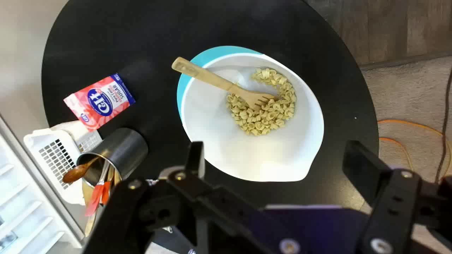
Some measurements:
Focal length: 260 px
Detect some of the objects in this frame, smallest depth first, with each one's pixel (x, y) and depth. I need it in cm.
- white mixing bowl: [287, 153], 58.3 cm
- wooden fork: [255, 100], 59.3 cm
- pasta: [273, 115], 62.2 cm
- pink sugar box: [95, 104], 62.9 cm
- wooden spoon: [75, 174], 70.5 cm
- red spatula: [97, 193], 71.1 cm
- red spatula: [105, 196], 71.2 cm
- white plastic basket: [57, 149], 83.3 cm

